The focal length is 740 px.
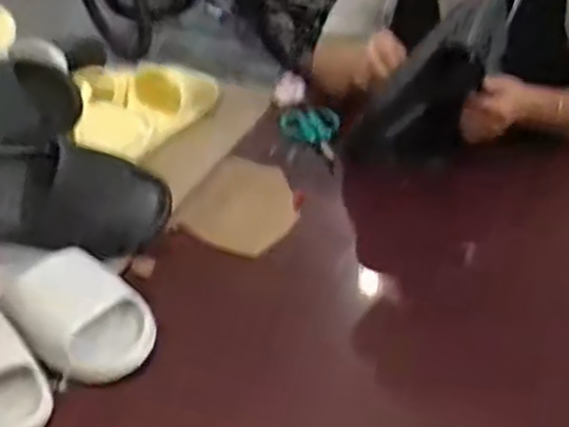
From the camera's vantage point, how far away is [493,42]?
2.984 ft

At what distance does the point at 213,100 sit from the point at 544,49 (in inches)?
19.02

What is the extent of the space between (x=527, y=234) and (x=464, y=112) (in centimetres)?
27.1

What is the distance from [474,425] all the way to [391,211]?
0.328 meters

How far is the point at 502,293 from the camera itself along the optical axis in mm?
1123

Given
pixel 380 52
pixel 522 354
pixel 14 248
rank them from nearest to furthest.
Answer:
1. pixel 14 248
2. pixel 380 52
3. pixel 522 354

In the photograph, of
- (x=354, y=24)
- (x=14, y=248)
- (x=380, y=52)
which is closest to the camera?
(x=14, y=248)

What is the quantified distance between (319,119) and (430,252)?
0.888 ft

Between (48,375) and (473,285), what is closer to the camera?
(48,375)

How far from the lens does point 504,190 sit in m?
1.088

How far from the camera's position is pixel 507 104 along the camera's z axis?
0.933 m

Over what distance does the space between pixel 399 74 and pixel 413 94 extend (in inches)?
1.21

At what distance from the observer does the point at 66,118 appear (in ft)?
2.837

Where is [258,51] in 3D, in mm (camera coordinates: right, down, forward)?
(-100, -634, 2911)

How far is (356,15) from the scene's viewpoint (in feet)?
3.775

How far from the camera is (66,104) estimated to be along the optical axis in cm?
86.4

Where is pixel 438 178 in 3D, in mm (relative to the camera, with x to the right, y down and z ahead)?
(222, -50, 1049)

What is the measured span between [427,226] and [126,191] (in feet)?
1.597

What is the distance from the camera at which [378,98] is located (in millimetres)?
919

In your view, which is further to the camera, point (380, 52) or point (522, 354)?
point (522, 354)

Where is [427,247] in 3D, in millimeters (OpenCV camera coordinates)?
(220, 52, 1125)

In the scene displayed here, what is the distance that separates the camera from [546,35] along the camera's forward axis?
101.4cm

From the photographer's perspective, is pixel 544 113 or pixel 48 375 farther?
pixel 544 113
